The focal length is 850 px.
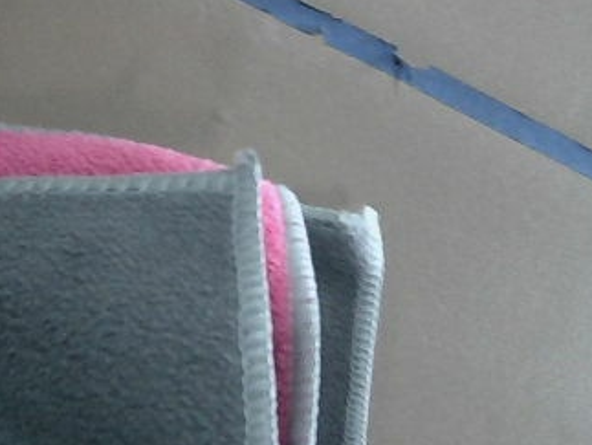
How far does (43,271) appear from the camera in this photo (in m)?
0.178

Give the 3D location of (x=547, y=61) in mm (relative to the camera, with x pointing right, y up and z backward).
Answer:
(87, 56, -302)

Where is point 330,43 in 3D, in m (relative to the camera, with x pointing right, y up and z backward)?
(0.011, 0.057, -0.270)

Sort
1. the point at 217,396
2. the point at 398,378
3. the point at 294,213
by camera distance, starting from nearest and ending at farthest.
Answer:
1. the point at 217,396
2. the point at 294,213
3. the point at 398,378

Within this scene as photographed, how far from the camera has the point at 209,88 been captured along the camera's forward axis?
252 mm

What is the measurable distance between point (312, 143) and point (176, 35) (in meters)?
0.053

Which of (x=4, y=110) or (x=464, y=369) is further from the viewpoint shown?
(x=464, y=369)

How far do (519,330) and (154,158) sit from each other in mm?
143

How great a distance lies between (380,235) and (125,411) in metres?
0.118

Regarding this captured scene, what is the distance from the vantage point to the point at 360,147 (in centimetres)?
27.0

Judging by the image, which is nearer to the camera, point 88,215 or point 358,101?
point 88,215

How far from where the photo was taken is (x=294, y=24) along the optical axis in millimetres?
266

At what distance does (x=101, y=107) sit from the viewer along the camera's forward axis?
0.239 metres

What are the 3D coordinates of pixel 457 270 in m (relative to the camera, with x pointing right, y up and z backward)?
(0.051, -0.015, -0.278)

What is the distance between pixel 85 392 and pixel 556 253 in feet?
0.586

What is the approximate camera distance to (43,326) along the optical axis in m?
0.176

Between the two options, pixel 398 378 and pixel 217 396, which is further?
pixel 398 378

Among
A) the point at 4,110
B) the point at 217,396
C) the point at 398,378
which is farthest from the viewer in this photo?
the point at 398,378

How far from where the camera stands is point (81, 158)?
19.7cm

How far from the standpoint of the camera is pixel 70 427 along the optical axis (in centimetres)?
17.4

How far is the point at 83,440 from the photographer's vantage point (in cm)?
17.4

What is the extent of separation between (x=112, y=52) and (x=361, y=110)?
8.0 cm

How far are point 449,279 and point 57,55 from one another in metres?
0.139
